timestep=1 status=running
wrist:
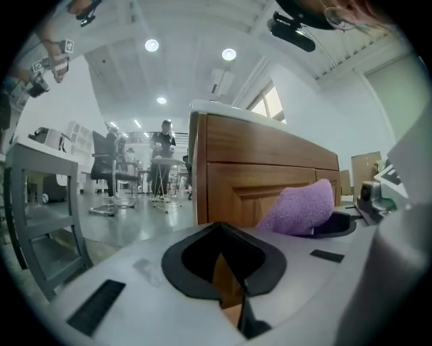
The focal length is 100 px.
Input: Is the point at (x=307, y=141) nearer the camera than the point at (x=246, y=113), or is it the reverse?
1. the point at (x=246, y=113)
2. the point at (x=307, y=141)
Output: 1
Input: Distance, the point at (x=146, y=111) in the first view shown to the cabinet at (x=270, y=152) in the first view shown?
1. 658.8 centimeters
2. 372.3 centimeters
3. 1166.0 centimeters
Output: 1
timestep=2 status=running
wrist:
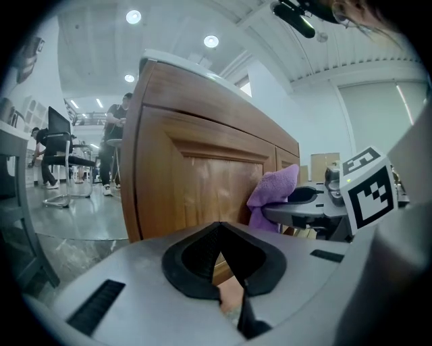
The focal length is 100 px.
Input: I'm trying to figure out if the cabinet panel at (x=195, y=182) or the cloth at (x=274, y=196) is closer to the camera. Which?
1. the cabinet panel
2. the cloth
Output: 1
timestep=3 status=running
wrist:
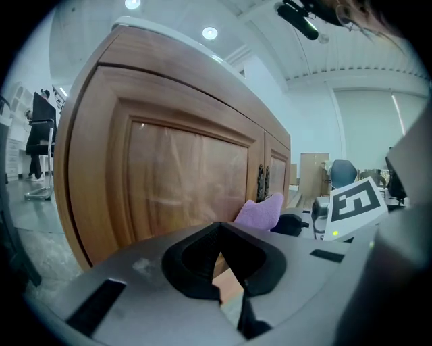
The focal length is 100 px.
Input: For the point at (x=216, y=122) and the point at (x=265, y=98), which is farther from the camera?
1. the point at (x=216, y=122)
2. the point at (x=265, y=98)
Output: 2
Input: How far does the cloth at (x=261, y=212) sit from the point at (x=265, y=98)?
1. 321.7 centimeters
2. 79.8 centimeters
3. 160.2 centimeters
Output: 1
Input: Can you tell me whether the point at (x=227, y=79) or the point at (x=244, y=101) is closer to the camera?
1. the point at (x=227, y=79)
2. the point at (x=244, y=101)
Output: 1
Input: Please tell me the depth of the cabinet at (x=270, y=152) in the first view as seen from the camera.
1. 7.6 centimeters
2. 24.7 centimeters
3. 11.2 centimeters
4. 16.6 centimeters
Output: 4
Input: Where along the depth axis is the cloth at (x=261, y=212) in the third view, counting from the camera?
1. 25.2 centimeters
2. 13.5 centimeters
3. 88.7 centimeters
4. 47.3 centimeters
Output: 2
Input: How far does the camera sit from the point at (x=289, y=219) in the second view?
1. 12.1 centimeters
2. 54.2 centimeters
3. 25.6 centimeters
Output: 1
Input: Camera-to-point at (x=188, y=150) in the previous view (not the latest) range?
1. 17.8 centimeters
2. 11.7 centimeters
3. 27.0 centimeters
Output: 2
